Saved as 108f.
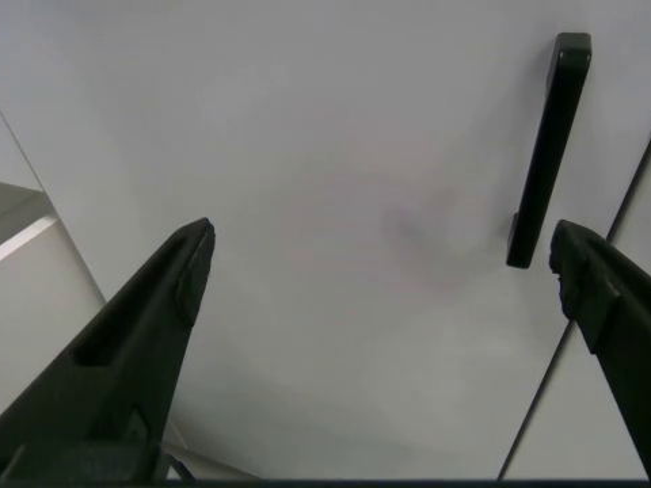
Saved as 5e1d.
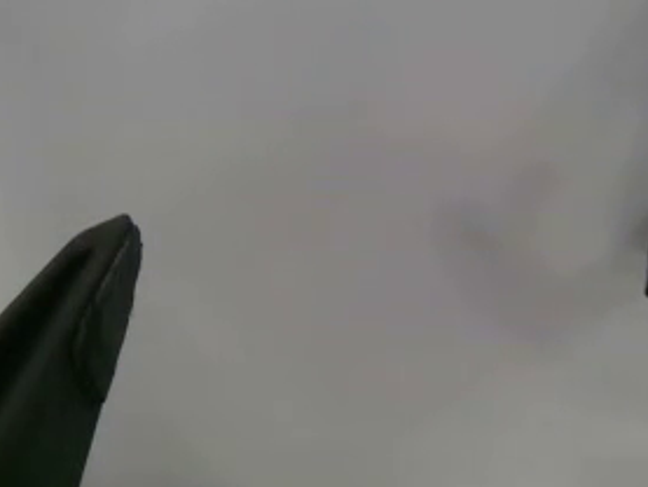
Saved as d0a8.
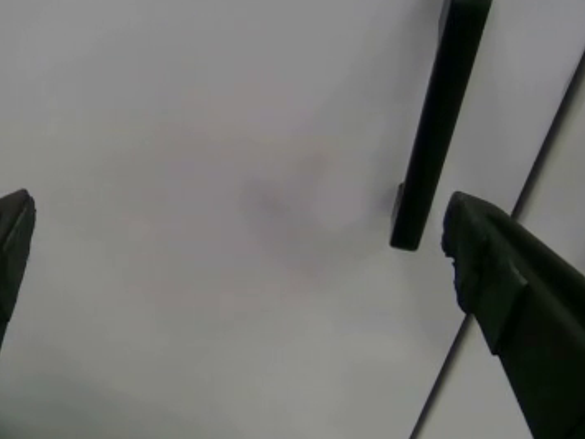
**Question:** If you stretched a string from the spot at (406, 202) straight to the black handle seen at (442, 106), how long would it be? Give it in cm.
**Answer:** 3.9 centimeters

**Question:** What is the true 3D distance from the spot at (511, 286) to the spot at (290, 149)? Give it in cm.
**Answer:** 13.3 centimeters

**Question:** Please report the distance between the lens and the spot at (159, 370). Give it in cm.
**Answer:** 34.1 centimeters

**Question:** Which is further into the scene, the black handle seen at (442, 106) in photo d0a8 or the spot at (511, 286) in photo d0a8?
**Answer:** the black handle seen at (442, 106) in photo d0a8

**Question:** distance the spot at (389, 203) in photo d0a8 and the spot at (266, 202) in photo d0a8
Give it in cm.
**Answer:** 5.3 centimeters

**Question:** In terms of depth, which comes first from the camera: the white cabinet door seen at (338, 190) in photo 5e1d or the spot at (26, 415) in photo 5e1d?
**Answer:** the spot at (26, 415) in photo 5e1d

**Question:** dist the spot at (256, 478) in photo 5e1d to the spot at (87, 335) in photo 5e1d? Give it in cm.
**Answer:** 29.4 centimeters

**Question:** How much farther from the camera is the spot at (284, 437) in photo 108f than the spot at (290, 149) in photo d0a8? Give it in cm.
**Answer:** 22.9 centimeters

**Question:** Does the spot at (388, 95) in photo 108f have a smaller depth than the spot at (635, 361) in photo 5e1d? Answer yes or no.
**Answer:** yes

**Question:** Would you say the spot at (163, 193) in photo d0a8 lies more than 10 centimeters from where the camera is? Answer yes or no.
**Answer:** yes

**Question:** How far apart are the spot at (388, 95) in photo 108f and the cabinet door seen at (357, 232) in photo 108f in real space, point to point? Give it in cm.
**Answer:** 8.3 centimeters

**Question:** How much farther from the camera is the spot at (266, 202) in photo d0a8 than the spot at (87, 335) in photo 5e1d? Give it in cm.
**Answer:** 14.1 centimeters

